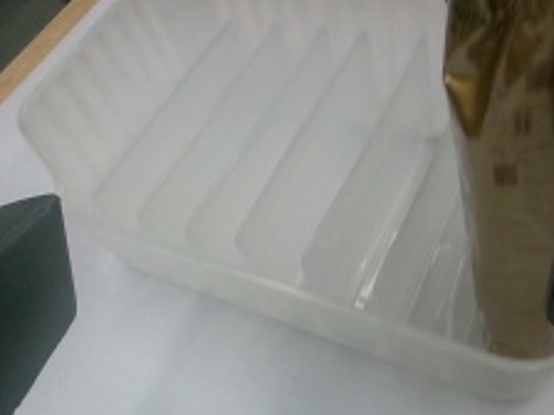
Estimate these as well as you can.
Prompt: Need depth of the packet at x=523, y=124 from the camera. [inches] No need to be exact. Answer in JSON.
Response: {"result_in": 5}

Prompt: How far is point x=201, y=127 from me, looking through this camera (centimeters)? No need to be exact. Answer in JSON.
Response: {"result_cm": 29}

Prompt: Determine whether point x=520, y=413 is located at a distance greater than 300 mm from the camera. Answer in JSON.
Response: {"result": false}

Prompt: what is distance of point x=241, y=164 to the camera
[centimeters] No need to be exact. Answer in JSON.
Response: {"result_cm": 30}

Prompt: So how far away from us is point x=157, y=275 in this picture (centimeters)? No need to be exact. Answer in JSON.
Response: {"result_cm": 27}

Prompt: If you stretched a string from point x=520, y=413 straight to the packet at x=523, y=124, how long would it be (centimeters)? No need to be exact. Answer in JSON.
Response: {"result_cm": 13}

